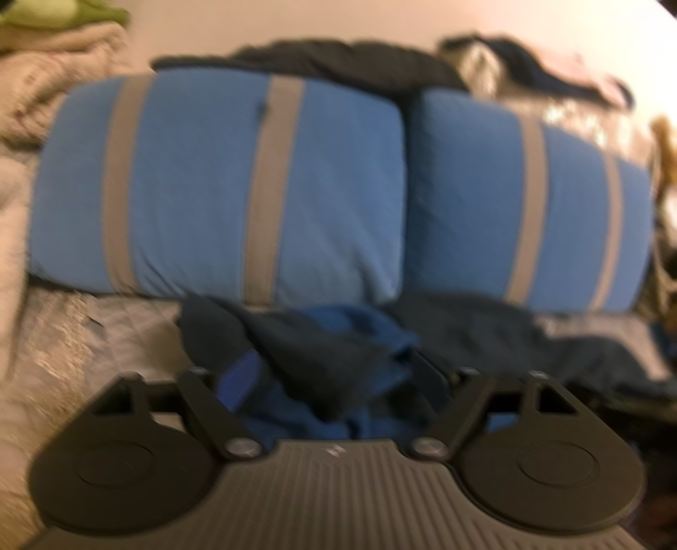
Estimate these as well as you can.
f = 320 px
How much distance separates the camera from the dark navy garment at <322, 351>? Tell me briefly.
23 centimeters or so.
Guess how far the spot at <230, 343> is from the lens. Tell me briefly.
Close to 23 centimeters.
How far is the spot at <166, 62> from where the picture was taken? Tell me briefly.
32 centimeters from the camera.
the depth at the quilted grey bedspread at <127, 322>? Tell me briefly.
Somewhere near 35 centimeters.
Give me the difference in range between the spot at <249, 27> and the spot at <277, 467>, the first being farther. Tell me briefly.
Looks like 46 centimeters.
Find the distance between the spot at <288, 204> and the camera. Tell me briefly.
Approximately 37 centimeters.
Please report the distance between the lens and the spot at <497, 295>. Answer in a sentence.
Its depth is about 43 centimeters.
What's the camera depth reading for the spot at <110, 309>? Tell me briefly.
Estimated at 36 centimeters.
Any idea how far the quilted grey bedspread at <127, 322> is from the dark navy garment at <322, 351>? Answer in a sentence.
That's roughly 30 centimeters.
